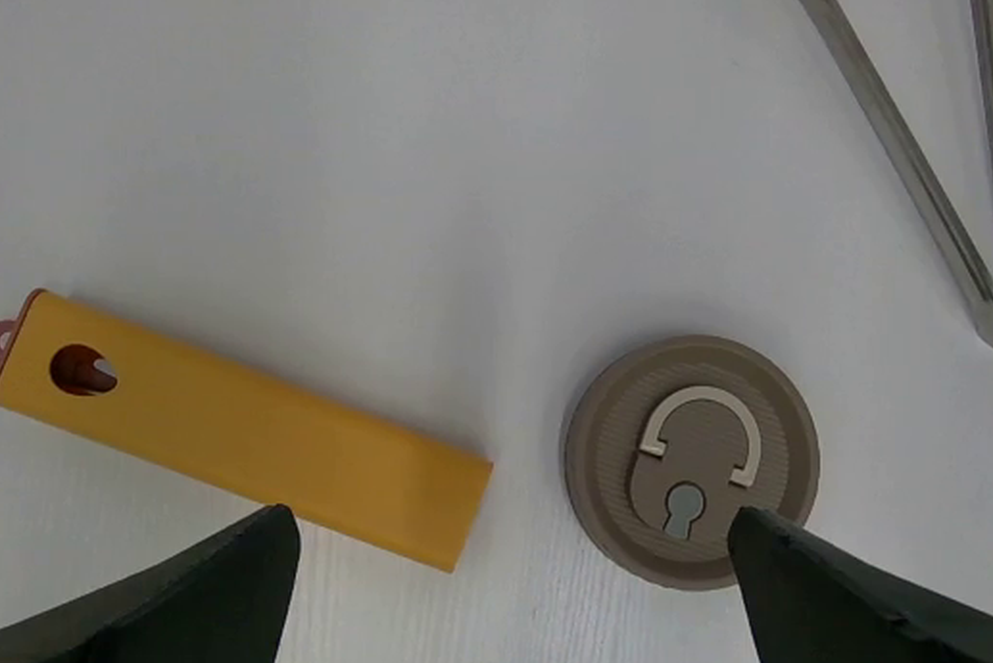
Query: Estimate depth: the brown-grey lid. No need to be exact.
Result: 335mm
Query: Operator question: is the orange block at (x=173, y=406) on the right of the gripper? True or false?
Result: false
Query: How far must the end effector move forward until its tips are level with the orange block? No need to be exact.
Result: 120mm
